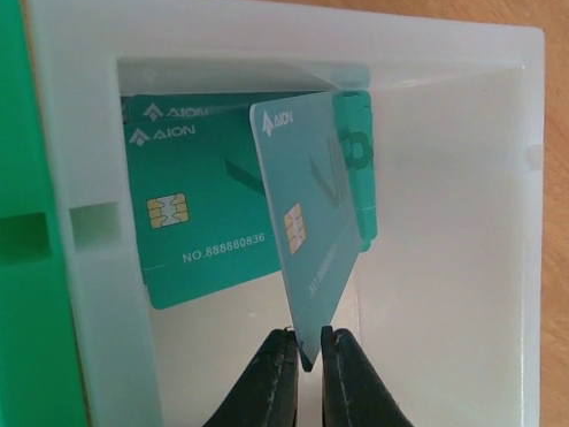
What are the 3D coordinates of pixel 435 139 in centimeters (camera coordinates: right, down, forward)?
(4.9, -2.4, 14.3)

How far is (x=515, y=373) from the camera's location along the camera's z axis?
132 millimetres

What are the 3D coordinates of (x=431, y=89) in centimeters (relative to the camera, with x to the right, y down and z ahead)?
(4.7, -4.0, 13.9)

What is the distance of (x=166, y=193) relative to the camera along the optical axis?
130mm

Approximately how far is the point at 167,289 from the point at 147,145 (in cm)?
4.2

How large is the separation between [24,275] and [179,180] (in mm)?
68

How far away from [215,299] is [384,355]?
0.074 meters

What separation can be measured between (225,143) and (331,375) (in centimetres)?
8.2

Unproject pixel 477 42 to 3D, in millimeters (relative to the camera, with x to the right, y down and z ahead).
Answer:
(49, -44, 110)

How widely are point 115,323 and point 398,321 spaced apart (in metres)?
0.127

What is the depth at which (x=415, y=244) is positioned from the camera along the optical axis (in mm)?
160

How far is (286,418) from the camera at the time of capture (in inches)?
2.98

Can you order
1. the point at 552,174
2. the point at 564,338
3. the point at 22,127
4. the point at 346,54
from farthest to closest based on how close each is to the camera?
the point at 564,338 → the point at 552,174 → the point at 346,54 → the point at 22,127

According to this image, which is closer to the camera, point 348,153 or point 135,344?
point 135,344

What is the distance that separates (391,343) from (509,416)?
0.052m

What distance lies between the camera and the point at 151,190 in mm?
128

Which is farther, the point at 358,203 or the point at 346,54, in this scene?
the point at 358,203

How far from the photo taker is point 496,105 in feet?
0.402

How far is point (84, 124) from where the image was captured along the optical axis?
2.65 inches

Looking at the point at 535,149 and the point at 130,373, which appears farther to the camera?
the point at 535,149

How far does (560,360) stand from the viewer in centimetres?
28.9

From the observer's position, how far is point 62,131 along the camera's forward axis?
6.6 cm

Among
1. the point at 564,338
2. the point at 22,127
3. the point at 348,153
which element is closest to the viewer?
the point at 22,127
